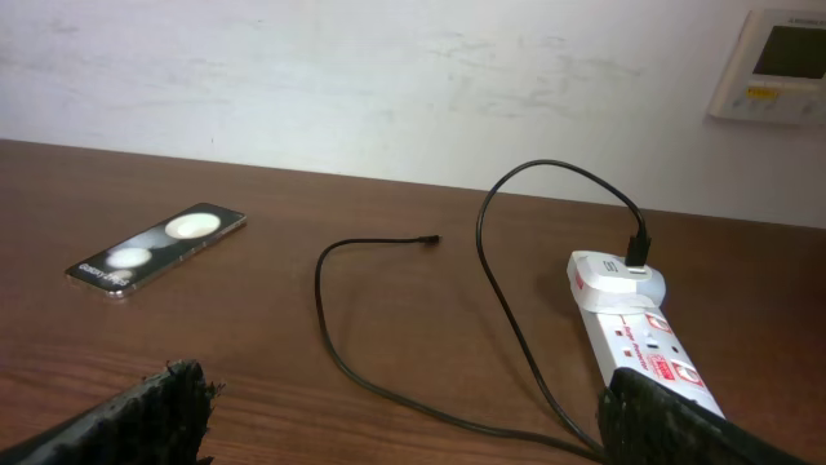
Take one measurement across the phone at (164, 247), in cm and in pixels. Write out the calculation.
Actual span ≈ 16.5 cm
Edges: (89, 285), (237, 212)
Apparent span = sqrt((237 - 89)^2 + (285 - 212)^2) = 165 px
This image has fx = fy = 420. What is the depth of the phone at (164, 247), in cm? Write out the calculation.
Depth = focal length * actual span / apparent span = 420 * 16.5 / 165 = 42.0 cm
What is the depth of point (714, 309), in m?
0.412
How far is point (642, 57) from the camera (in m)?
0.521
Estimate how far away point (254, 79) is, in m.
0.583
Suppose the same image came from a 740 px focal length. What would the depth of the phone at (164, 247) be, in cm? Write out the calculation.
Depth = focal length * actual span / apparent span = 740 * 16.5 / 165 = 74.0 cm
